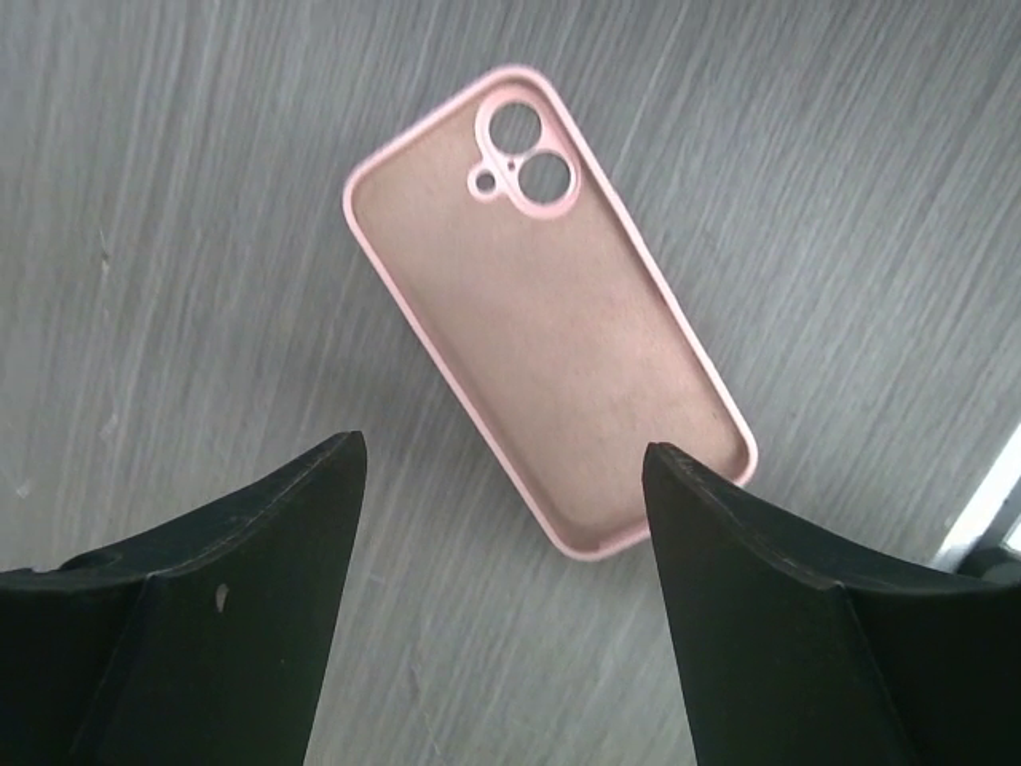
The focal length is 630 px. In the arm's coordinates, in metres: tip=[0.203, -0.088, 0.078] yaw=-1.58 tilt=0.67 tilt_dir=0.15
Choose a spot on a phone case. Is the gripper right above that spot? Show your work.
Phone case: pixel (540, 304)
Spot straight below the gripper: (529, 393)
Error right in the image ≈ 0.003 m
Error up in the image ≈ 0.031 m
Image right, in the arm's axes = (cos(yaw), sin(yaw)) = (cos(-1.58), sin(-1.58)) = (-0.009, -1.000)
Image up, in the arm's axes = (-sin(yaw), cos(yaw)) = (1.000, -0.009)
Move = error right × image right + error up × image up = 0.003 × (-0.009, -1.000) + 0.031 × (1.000, -0.009) = (0.031, -0.003) m
Goal = tip + move = (0.203, -0.088) + (0.031, -0.003) = (0.234, -0.091) m
Distance to move = √(0.031² + (-0.003)²) = 0.031 m
Lined up (within 0.02 m)? 0.031 ≥ 0.02, so no
